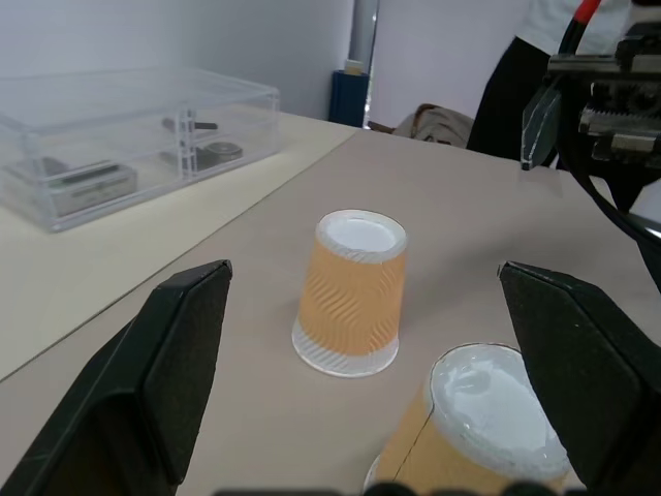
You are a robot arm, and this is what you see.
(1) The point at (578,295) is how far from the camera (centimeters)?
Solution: about 7.5 centimeters
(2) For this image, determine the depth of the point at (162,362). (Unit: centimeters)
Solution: about 6.3 centimeters
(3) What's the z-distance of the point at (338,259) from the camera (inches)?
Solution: about 8.7 inches
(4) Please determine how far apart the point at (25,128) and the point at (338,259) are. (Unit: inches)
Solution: about 11.4 inches
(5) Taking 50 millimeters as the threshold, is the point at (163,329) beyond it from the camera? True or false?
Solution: true
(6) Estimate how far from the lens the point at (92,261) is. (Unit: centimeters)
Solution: about 32.5 centimeters
